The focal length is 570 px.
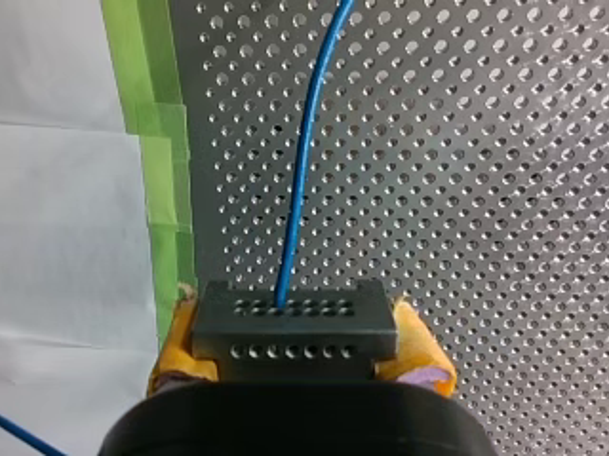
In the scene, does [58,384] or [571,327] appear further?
[58,384]

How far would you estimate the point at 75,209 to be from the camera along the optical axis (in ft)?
1.676

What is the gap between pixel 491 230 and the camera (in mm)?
479

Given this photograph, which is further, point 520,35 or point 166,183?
point 166,183

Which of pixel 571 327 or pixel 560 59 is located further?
pixel 571 327

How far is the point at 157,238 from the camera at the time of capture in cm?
51.1

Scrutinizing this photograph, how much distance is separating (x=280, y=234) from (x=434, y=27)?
20.4cm

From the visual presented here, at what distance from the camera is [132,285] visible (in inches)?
21.34

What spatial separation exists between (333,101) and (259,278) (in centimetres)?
17.6

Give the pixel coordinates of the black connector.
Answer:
(294,329)

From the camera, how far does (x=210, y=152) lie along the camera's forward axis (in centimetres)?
46.7

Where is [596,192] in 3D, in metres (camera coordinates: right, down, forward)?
(0.227, -0.027, 0.458)

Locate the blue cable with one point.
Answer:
(303, 171)

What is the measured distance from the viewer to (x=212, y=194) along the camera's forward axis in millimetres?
484

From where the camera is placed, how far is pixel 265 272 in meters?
0.517

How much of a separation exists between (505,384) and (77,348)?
0.434 metres

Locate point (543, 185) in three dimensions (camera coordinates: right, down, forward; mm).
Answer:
(186, -33, 457)

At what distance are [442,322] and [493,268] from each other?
0.070 metres

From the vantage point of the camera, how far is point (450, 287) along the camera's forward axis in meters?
0.509
